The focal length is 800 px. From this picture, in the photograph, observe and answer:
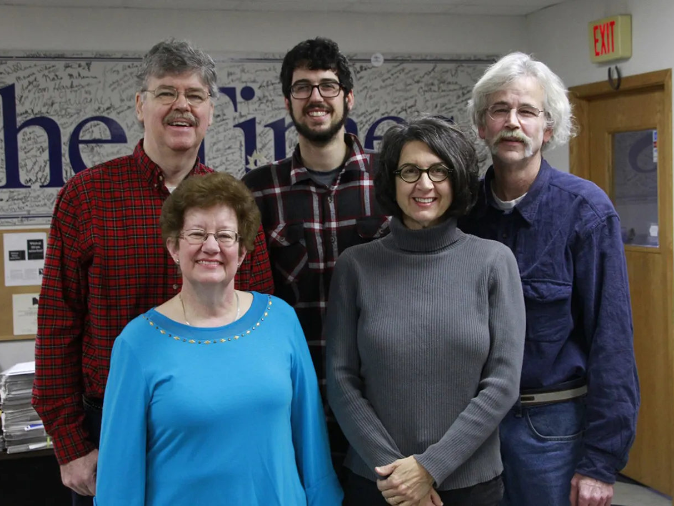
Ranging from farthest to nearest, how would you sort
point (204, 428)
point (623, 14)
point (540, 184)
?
point (623, 14)
point (540, 184)
point (204, 428)

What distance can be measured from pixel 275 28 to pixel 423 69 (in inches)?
37.9

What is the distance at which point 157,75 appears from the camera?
1959 millimetres

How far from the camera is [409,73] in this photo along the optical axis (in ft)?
16.3

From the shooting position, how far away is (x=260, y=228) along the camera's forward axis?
78.3 inches

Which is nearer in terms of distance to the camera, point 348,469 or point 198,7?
point 348,469

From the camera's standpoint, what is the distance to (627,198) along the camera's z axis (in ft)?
14.0

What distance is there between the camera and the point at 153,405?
1607 millimetres

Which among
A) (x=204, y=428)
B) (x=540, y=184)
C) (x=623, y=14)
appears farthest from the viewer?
(x=623, y=14)

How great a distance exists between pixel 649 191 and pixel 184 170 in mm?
2876

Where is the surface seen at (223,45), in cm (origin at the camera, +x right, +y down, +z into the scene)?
(-67, -122, 471)

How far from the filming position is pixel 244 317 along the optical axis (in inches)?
68.0

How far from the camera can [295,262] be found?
213cm

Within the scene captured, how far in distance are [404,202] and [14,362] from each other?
11.3ft

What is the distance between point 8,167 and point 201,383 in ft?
11.1

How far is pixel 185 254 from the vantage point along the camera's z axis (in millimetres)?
1667

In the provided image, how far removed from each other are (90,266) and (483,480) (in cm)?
104

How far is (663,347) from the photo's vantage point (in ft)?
13.1

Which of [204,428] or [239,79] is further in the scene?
[239,79]

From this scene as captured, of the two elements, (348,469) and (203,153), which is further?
(203,153)

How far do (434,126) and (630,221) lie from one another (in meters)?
2.84

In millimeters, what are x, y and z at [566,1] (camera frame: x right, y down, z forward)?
(1322, -1446, 4584)

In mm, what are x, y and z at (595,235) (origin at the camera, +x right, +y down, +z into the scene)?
(601, -41, 1849)
